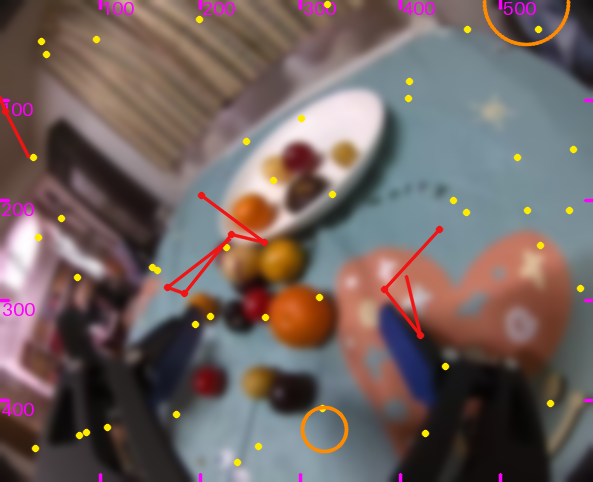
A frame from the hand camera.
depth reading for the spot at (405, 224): 16.1 cm
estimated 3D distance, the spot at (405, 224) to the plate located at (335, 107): 23.2 cm
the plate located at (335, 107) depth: 30.6 cm
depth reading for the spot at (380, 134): 19.0 cm
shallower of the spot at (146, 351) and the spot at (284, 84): the spot at (146, 351)
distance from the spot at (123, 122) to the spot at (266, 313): 148.3 cm
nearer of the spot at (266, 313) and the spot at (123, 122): the spot at (266, 313)
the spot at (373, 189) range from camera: 20.7 cm
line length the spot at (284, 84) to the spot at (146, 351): 112.4 cm
